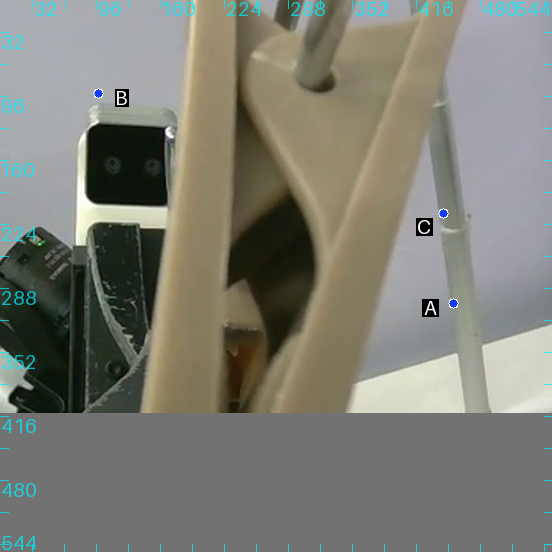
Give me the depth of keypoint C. About 57.6 cm
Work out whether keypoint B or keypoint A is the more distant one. Keypoint B
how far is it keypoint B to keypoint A About 44.1 cm
